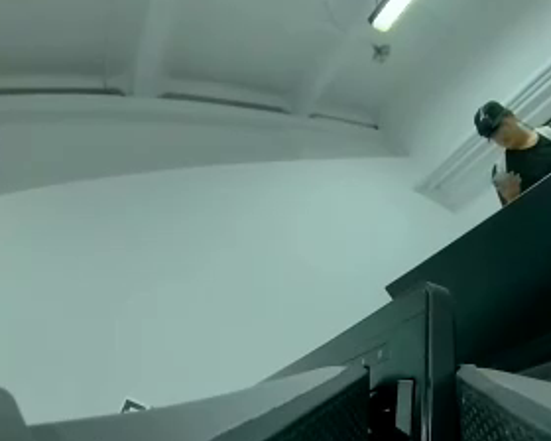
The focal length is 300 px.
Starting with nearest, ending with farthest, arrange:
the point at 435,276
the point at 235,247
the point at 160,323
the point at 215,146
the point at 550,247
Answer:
the point at 550,247 → the point at 435,276 → the point at 160,323 → the point at 235,247 → the point at 215,146

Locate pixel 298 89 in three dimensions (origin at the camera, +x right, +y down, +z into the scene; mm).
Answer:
(167, -1343, 3032)

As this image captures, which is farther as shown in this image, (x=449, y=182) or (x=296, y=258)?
(x=449, y=182)

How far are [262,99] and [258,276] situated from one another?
1884mm

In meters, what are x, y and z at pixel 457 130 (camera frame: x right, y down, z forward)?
(1.875, -1.010, 2.708)

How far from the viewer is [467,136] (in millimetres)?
2408

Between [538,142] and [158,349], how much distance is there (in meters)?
2.09

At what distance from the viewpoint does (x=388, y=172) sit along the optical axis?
2.96 m

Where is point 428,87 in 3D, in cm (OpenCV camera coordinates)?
(161.4, -156.3, 291.4)

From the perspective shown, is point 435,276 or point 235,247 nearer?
point 435,276

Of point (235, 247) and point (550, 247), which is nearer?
point (550, 247)

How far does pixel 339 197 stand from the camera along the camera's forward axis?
244.3cm

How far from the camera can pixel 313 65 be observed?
110.73 inches

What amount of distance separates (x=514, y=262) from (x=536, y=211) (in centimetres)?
9.0

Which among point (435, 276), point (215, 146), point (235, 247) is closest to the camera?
point (435, 276)

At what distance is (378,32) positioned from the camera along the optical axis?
8.342 ft

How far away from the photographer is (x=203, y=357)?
4.725 ft

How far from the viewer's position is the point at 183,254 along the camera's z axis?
176.0 centimetres

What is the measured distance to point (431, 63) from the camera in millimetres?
2813

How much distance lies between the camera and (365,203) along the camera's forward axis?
2497mm

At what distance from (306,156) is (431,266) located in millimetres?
2417

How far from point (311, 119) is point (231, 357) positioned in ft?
8.16

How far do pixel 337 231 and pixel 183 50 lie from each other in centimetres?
187.5
